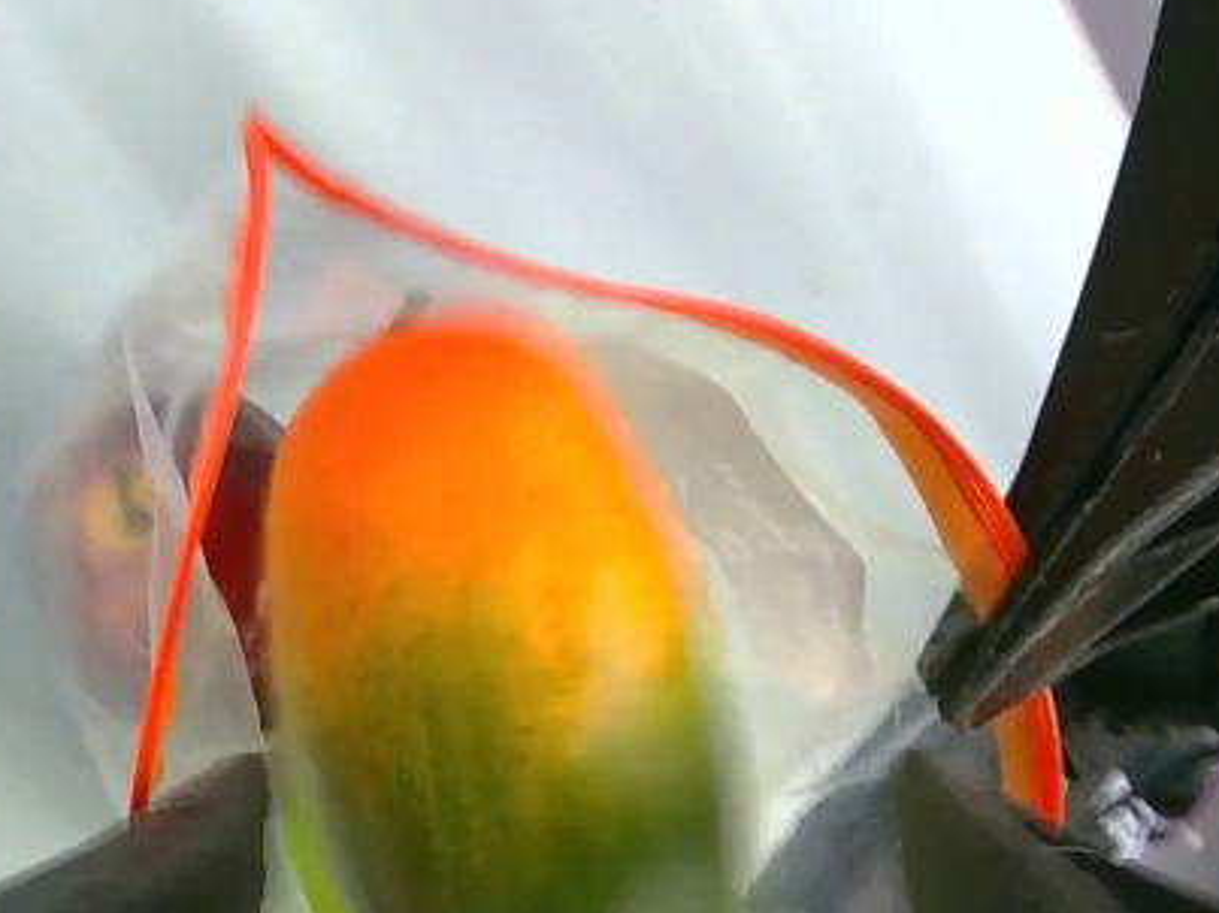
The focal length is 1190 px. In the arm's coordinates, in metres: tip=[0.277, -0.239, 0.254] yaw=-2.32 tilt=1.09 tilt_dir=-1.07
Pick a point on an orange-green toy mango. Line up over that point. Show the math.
Orange-green toy mango: at (497, 721)
Where the gripper would land: (583, 757)
Offset right in the image: about -0.013 m
Offset up in the image: about 0.005 m
Image right, in the arm's axes = (cos(yaw), sin(yaw)) = (cos(-2.32), sin(-2.32)) = (-0.681, -0.732)
Image up, in the arm's axes = (-sin(yaw), cos(yaw)) = (0.732, -0.681)
Move = offset right * image right + offset up * image up = -0.013 * (-0.681, -0.732) + 0.005 * (0.732, -0.681) = (0.013, 0.006) m
Goal = tip + move = (0.277, -0.239) + (0.013, 0.006) = (0.290, -0.233) m
Length of the move = sqrt(0.013^2 + 0.006^2) = 0.014 m
Lined up before the move (within 0.02 m)? 0.014 < 0.02, so yes
